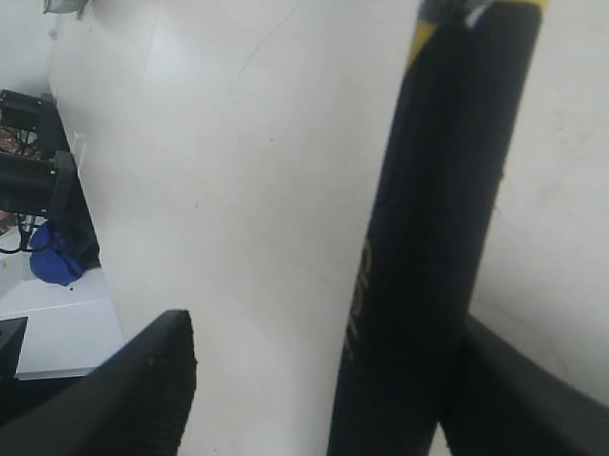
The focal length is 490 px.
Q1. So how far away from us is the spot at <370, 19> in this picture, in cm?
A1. 21.6 cm

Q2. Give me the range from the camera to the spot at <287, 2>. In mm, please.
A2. 282 mm

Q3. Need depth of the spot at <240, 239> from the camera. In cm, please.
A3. 29.5 cm

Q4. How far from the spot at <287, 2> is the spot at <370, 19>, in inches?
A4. 3.4 in

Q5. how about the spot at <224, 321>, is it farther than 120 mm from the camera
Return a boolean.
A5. true

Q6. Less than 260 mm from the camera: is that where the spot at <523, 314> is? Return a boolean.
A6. true

